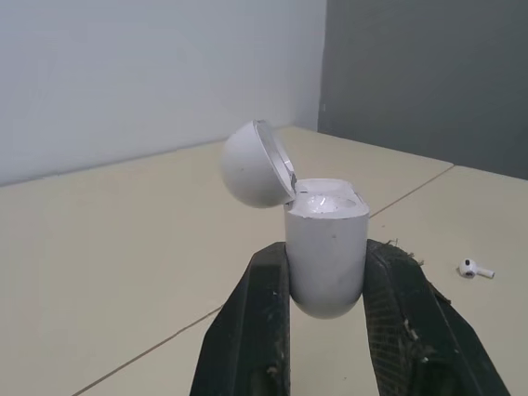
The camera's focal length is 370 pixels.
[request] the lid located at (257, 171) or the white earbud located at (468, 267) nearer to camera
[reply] lid
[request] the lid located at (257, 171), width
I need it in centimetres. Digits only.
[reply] 1.6
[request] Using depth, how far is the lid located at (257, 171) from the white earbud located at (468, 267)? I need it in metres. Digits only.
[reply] 0.285
